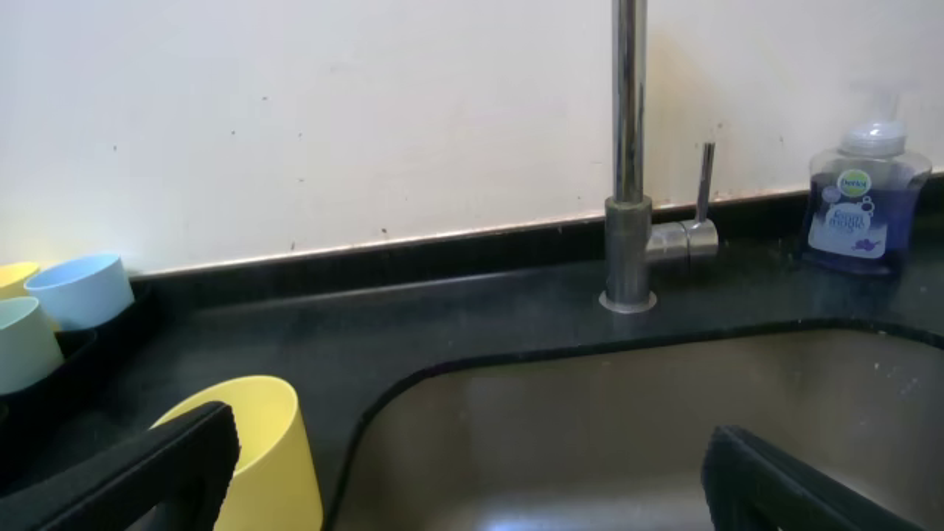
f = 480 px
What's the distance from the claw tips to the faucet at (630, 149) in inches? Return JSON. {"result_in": 13}
